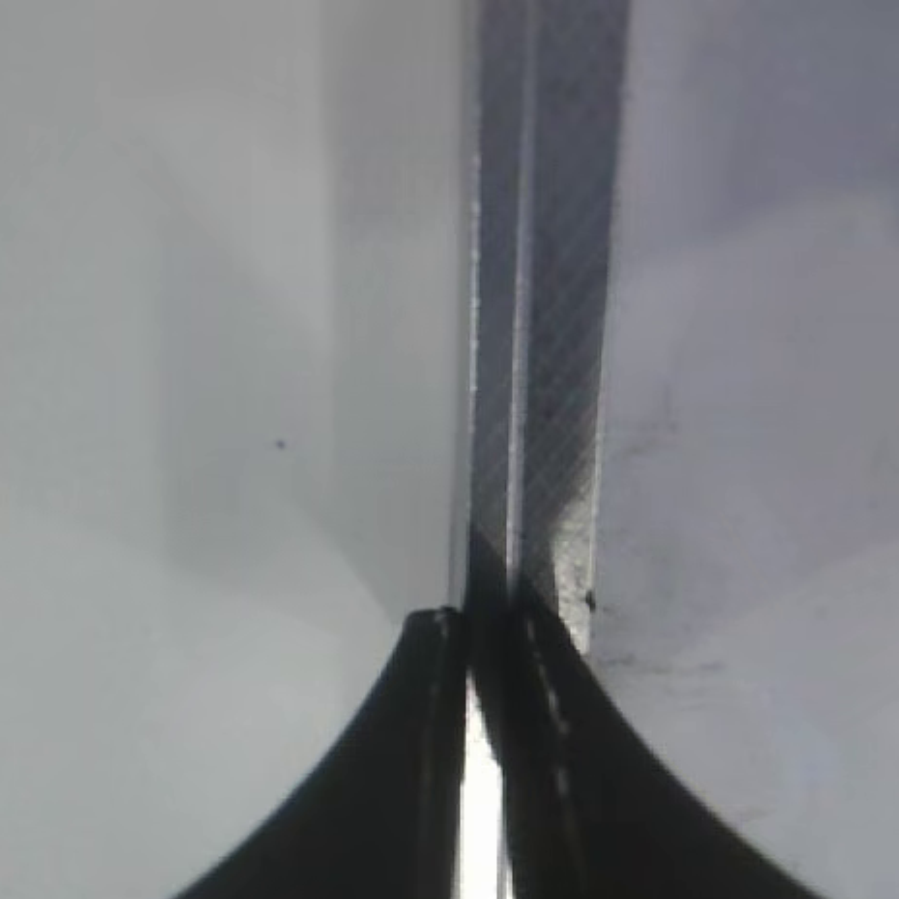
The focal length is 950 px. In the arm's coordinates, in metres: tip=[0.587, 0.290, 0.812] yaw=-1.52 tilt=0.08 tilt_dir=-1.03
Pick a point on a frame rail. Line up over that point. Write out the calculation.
Frame rail: pixel (544, 387)
Going straight down, the gripper lands at: (482, 676)
Gap right in the image: about 0.006 m
Gap up in the image: about 0.041 m
Image right, in the arm's axes = (cos(yaw), sin(yaw)) = (cos(-1.52), sin(-1.52)) = (0.051, -0.999)
Image up, in the arm's axes = (-sin(yaw), cos(yaw)) = (0.999, 0.051)
Move = gap right * image right + gap up * image up = 0.006 * (0.051, -0.999) + 0.041 * (0.999, 0.051) = (0.041, -0.004) m
Goal = tip + move = (0.587, 0.290) + (0.041, -0.004) = (0.628, 0.286) m
Length of the move = sqrt(0.041^2 + (-0.004)^2) = 0.041 m
Lined up already (within 0.02 m)? 0.041 >= 0.02, so no
